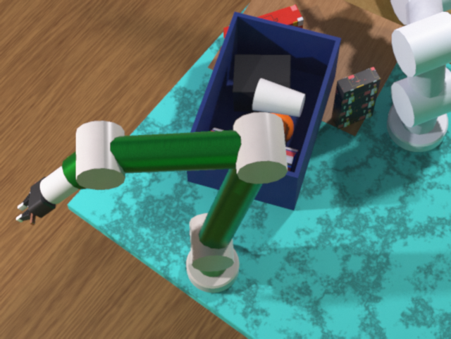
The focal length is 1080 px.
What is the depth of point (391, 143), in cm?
258.9
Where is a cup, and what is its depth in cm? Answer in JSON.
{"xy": [277, 99], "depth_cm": 243.5}
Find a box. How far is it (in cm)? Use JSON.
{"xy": [355, 97], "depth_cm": 249.7}
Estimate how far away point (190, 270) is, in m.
2.41
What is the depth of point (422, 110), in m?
2.43
